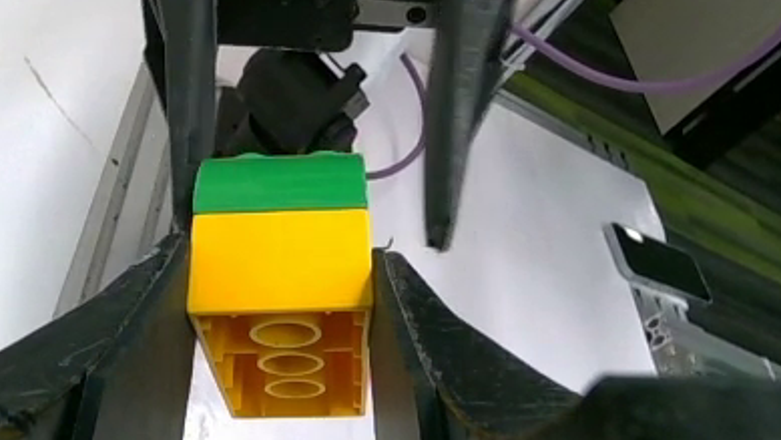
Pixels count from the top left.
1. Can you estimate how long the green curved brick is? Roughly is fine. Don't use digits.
three centimetres
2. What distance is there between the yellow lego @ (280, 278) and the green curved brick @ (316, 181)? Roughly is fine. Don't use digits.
two centimetres
